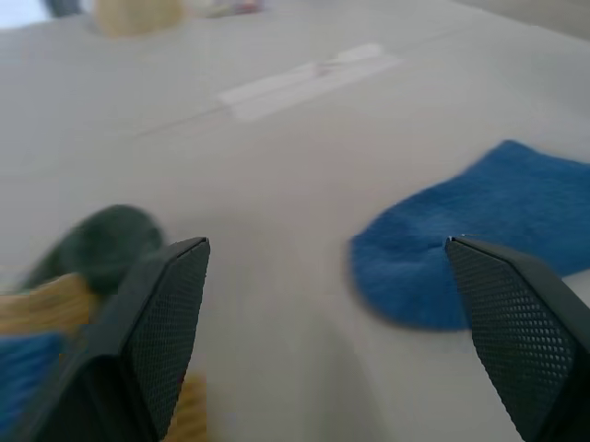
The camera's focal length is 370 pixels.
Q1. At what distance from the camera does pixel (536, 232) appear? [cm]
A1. approx. 16.9 cm

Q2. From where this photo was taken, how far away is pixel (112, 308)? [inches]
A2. approx. 2.5 in

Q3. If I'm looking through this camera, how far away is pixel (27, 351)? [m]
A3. approx. 0.116 m

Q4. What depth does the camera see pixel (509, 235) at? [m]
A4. approx. 0.168 m

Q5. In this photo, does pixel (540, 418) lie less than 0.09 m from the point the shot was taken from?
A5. yep

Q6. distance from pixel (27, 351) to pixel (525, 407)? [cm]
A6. approx. 13.9 cm

